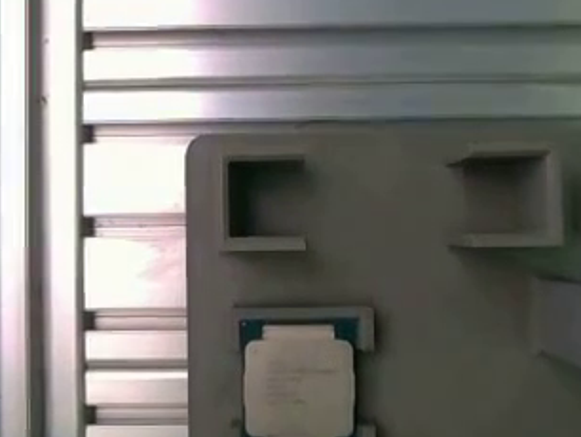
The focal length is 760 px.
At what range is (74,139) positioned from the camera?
31.7cm

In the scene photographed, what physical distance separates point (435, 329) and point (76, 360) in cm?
15.1

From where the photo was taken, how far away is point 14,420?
1.033 feet

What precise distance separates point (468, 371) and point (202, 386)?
109 millimetres

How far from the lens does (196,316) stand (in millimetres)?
311

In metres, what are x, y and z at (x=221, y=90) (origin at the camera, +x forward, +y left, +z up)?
(0.320, 0.030, 0.055)

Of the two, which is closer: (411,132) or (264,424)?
(264,424)

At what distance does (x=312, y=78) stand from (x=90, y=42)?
0.097m

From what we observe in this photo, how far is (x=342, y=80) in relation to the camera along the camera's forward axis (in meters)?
0.323

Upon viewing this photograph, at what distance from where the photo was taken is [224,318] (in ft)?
1.023

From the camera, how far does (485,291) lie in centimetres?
31.7

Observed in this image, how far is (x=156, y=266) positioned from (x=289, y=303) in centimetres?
5.8

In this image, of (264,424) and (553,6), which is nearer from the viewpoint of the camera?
(264,424)

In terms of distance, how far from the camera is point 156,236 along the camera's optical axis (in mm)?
319

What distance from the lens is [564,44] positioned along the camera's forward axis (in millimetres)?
325

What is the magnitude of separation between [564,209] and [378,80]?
94 millimetres

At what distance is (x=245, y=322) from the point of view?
0.300 metres

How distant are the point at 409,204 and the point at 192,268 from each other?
0.307 feet

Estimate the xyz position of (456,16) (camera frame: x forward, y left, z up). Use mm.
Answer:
(323, -71, 86)

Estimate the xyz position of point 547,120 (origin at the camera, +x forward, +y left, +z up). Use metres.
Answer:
(0.326, -0.109, 0.042)
